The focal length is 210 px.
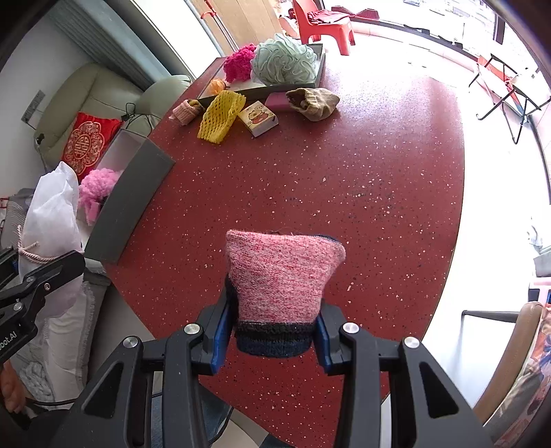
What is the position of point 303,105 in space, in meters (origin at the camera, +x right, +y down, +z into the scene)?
(0.057, -0.219, 0.308)

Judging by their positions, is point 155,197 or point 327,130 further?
point 155,197

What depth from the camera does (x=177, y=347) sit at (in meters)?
0.06

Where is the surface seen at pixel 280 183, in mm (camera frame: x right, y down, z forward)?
(17, -79, 321)

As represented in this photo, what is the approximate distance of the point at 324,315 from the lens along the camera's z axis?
0.09m

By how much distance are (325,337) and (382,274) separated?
0.20 meters

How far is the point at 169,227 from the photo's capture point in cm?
37.2

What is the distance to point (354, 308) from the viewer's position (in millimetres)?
238

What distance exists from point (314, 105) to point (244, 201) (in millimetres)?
197

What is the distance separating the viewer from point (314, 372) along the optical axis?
0.23 meters

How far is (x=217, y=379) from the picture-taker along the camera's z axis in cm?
26.1

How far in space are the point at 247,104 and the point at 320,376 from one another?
20.32 inches

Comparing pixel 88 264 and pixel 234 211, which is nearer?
pixel 234 211

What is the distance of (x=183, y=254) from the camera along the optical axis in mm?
344

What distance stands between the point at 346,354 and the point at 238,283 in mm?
52

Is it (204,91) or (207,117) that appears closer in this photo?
(207,117)

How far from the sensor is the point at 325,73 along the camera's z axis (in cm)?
37.0

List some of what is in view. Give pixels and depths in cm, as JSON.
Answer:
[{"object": "dark cuff", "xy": [274, 340], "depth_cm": 8.2}]
